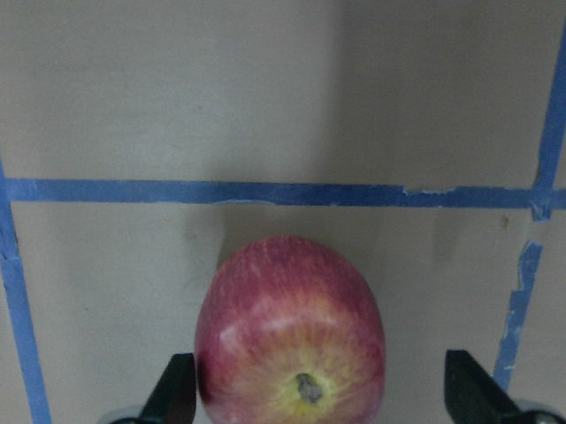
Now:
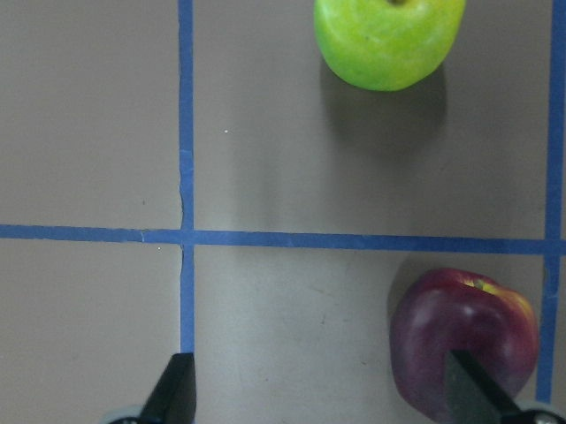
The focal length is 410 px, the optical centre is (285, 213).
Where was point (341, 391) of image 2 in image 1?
out of view
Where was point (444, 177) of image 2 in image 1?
out of view
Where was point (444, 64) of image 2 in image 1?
out of view
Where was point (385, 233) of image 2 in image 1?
out of view
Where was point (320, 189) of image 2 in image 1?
out of view
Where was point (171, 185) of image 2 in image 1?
out of view
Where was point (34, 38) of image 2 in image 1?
out of view
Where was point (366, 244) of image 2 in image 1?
out of view
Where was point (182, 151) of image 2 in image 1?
out of view
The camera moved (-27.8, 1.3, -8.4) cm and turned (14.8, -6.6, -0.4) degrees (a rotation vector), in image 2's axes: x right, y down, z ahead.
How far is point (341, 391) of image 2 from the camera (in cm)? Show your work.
Same point in image 1: out of view, so can't triangulate
Depth ~ 28.4 cm
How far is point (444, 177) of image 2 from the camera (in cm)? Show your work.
Same point in image 1: out of view, so can't triangulate
Depth ~ 26.9 cm
